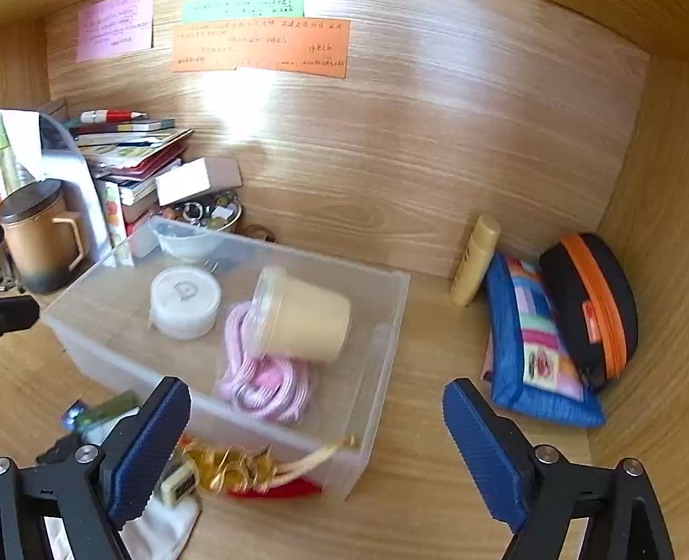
What's the spatial distance between the spot at pixel x=513, y=398 and the spot at pixel x=451, y=412 (cm)?
Answer: 16.4 cm
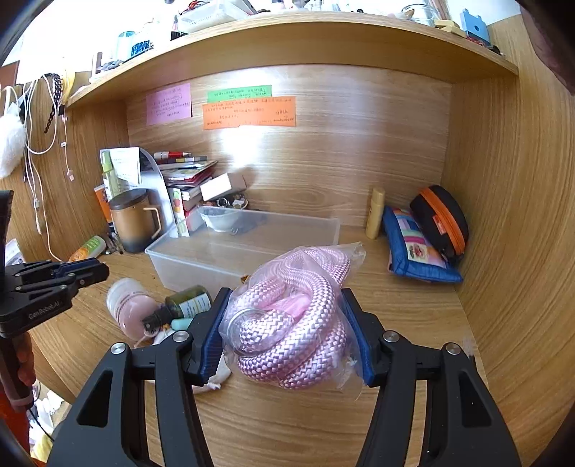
What's the spatial distance between the spot at pixel x=270, y=348 and the spot at pixel x=119, y=225 (cm)?
Answer: 42.7 cm
